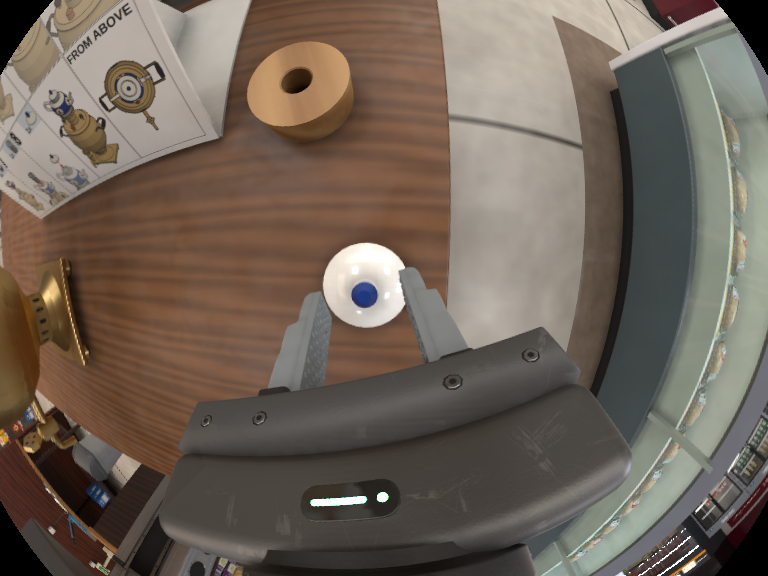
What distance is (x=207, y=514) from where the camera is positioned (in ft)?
0.108

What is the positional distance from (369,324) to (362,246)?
2.13 inches

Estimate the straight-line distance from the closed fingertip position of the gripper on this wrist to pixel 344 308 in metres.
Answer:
0.029

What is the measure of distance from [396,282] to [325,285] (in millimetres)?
48

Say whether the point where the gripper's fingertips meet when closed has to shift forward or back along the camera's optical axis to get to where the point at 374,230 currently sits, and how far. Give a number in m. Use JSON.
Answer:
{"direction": "forward", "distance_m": 0.028}

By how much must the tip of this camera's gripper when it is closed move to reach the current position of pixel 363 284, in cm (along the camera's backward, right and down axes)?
(-0.1, 0.0, -0.6)

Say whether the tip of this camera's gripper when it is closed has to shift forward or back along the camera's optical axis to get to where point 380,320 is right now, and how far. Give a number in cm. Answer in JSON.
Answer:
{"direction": "forward", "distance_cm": 3.0}

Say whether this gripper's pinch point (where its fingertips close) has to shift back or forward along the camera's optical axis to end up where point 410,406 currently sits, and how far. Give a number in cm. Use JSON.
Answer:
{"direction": "back", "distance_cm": 9.8}

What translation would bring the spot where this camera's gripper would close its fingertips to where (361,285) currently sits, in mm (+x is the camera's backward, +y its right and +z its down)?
(-1, -1, -6)

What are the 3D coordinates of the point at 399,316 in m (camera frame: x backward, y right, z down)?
(-0.195, 0.011, 0.021)

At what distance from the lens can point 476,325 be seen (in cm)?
95.2

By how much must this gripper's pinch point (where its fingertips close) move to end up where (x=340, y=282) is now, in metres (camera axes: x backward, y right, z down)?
(-0.019, -0.017, -0.008)

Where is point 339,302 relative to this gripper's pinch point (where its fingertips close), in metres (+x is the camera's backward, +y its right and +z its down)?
(-0.022, -0.018, 0.006)

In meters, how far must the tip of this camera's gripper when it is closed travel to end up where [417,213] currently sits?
0.071

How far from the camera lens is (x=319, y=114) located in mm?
130

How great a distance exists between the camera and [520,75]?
0.725 meters

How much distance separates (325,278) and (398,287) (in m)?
0.049

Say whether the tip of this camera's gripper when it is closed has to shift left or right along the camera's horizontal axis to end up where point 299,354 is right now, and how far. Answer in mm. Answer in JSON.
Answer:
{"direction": "left", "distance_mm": 22}

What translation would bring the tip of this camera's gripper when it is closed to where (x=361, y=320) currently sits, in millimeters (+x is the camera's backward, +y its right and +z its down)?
(-28, -4, 18)

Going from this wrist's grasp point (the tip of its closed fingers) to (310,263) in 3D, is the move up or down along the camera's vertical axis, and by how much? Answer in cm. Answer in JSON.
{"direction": "up", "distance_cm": 2.2}
